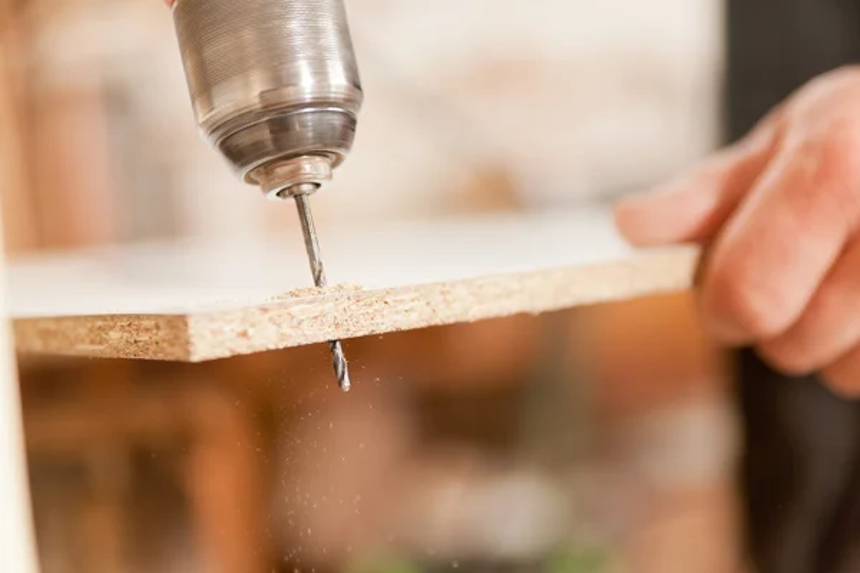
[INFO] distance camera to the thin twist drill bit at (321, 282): 41.6 cm.
